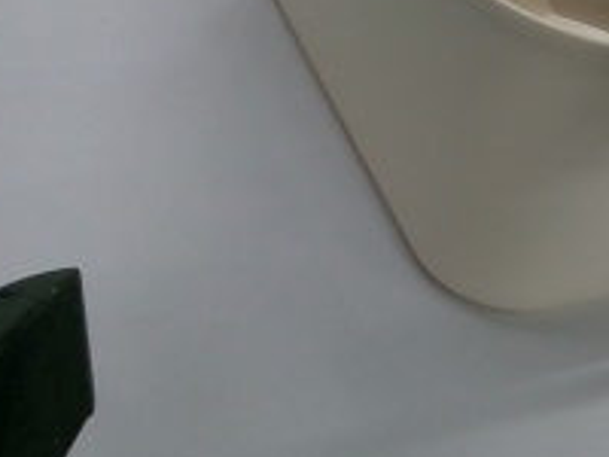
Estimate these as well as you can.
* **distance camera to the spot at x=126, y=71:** 282 mm
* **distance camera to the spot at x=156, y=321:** 190 mm
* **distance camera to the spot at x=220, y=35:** 313 mm
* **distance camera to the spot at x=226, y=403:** 174 mm
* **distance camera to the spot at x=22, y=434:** 76 mm
